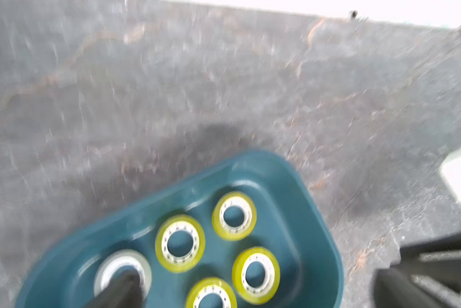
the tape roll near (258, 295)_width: 5.0 centimeters
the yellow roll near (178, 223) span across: 4.7 centimeters
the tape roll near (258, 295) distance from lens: 27.1 centimeters
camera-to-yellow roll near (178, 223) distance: 27.3 centimeters
